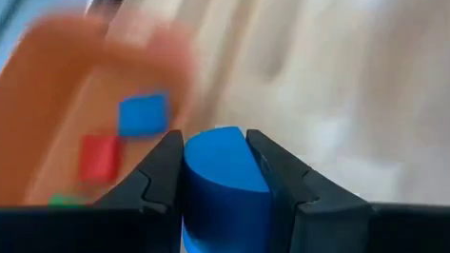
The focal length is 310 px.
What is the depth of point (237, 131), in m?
0.10
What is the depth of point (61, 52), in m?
0.26
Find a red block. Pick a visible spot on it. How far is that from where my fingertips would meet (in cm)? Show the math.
Where the fingertips would meet: pixel (215, 147), depth ≈ 11.0 cm
Red block: pixel (101, 146), depth ≈ 24.5 cm
Ahead = object depth − fingertip depth = 24.5 − 11.0 = 13.5 cm
Right of the fingertips ≈ -7.8 cm
Down from the fingertips ≈ 2.4 cm
Straight-line distance = √(ahead² + right² + down²) = √(13.5² + (-7.8)² + 2.4²) = 15.8 cm
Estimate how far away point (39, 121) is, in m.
0.26
